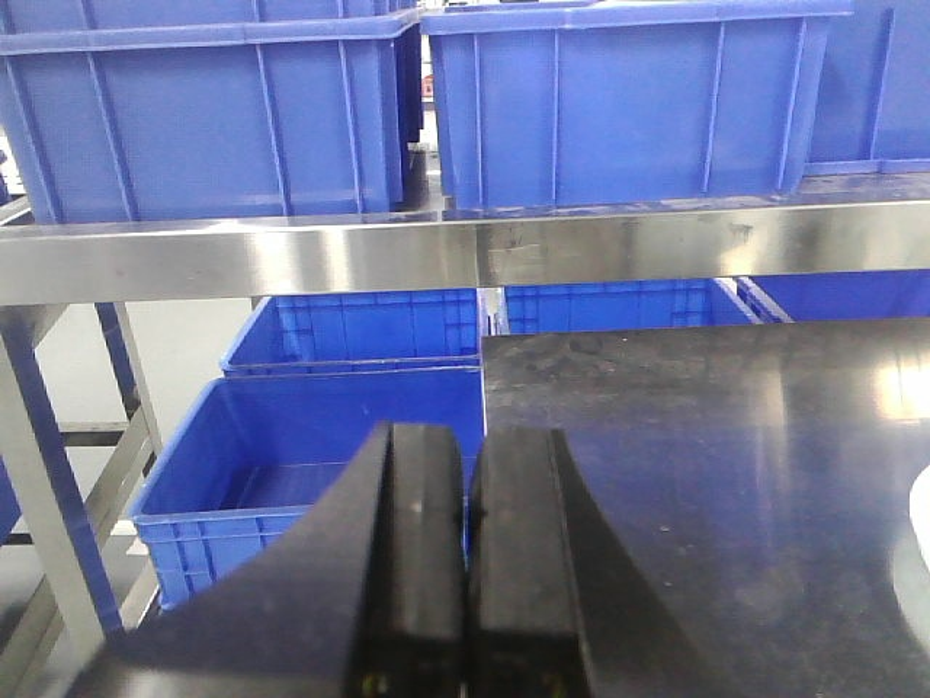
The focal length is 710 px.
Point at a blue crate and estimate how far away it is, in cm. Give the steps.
Pixel: (573, 102)
Opposite edges: (436, 108), (815, 95)
Span in pixels = √((815 - 436)² + (108 - 95)²) = 379 px
Actual span ≈ 32.7 cm
Distance = focal length · actual span / span in pixels = 710 · 32.7 / 379 = 61.3 cm
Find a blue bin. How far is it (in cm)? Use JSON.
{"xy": [874, 105], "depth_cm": 71.6}
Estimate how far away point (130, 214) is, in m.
0.623
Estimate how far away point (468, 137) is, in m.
0.641
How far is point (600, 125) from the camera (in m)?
0.637
